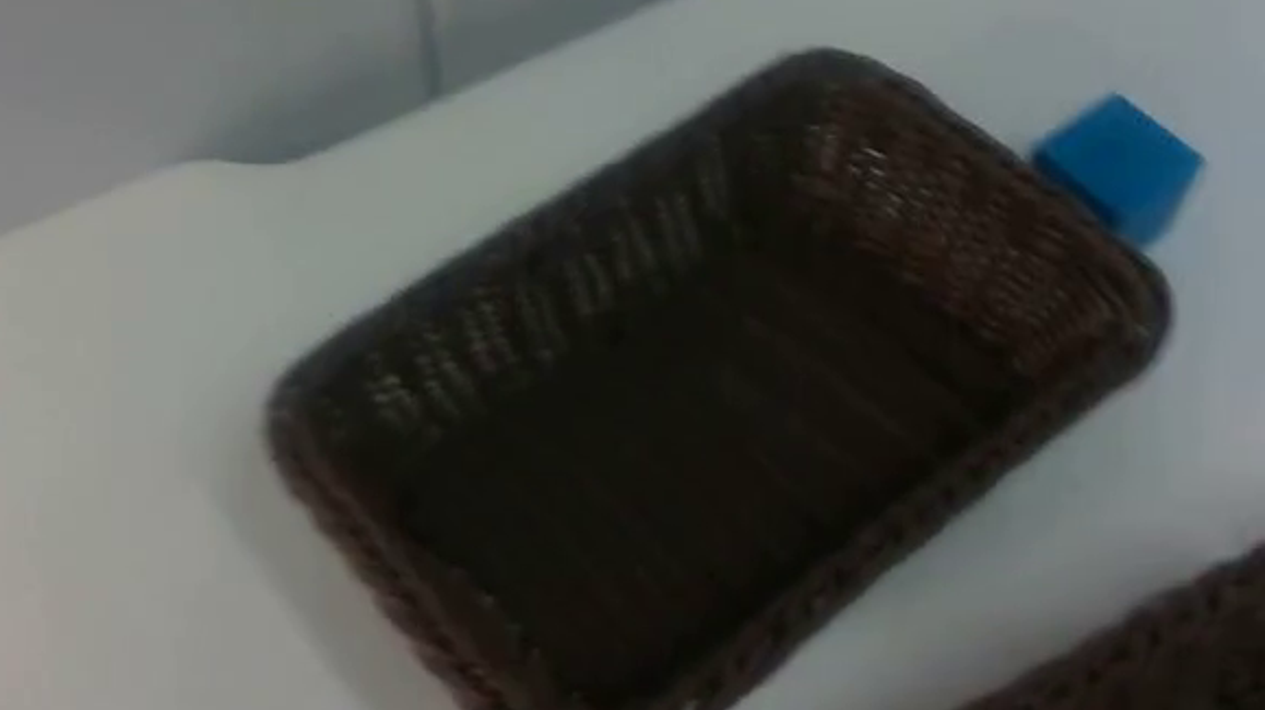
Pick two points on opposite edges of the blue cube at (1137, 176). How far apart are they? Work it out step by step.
Physical span ≈ 5.8 cm
Endpoints: (1070, 121), (1178, 210)
Apparent span = √((1178 - 1070)² + (210 - 121)²) = 140 px
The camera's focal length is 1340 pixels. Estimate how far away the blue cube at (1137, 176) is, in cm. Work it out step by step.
Distance from the camera = focal length · physical span / apparent span = 1340 · 5.8 / 140 = 55.5 cm
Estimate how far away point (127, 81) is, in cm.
57.3
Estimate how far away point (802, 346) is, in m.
0.538
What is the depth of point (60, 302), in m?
0.572
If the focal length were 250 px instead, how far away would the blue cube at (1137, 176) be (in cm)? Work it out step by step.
Distance from the camera = focal length · physical span / apparent span = 250 · 5.8 / 140 = 10.4 cm
